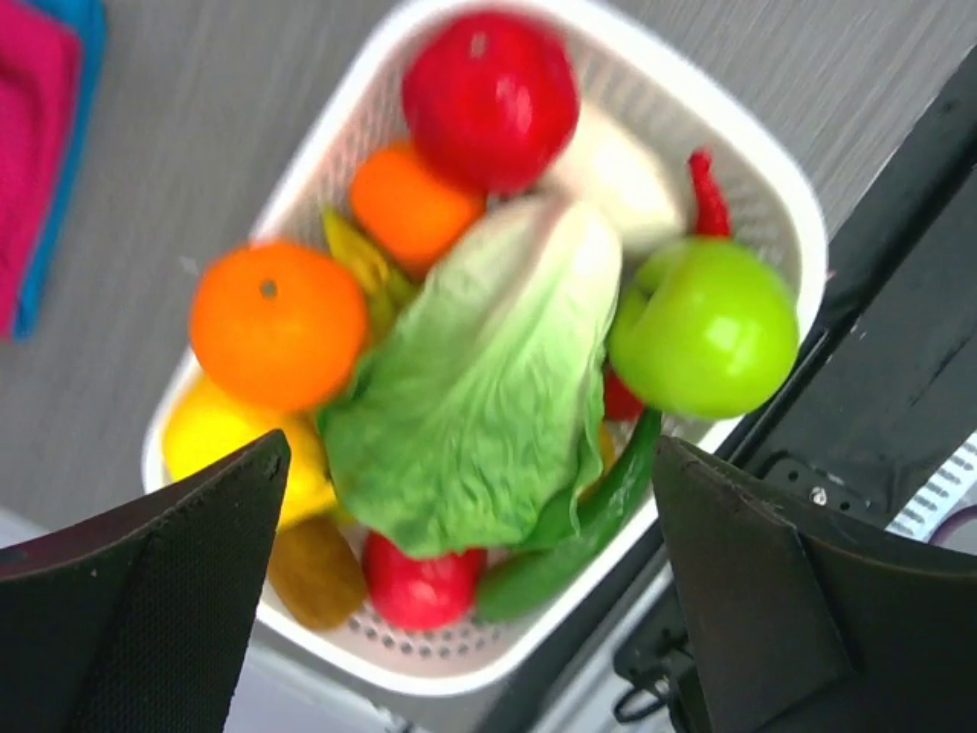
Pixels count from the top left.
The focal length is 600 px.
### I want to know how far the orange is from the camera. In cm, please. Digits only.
23.9

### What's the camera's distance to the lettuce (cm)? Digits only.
25.0

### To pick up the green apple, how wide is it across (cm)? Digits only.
7.5

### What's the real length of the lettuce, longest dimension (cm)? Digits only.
16.5

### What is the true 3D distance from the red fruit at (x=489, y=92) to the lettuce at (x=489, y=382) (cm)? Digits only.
11.3

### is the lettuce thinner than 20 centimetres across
yes

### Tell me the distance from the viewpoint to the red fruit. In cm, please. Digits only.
22.7

